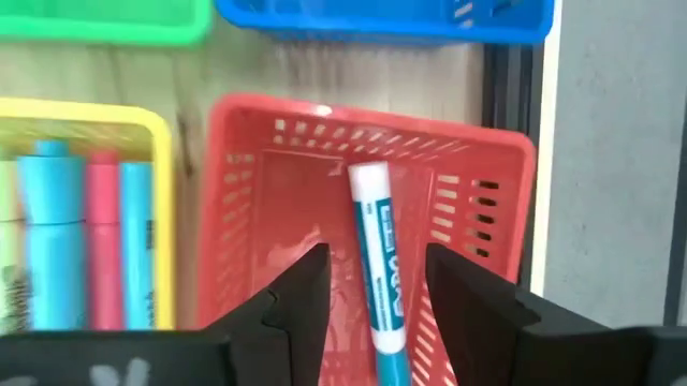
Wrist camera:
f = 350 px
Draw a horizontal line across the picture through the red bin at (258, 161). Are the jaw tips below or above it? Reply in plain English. In the picture, the jaw tips are below the red bin at (258, 161).
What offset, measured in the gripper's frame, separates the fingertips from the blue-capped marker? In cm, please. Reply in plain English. 0.5 cm to the right, 3.0 cm down and 3.9 cm forward, gripper frame.
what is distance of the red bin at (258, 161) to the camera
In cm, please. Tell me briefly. It's 15.5 cm away.
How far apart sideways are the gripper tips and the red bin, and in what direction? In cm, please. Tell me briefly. Close to 4.9 cm to the left.
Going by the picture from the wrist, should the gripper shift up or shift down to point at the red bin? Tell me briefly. I'd say up.
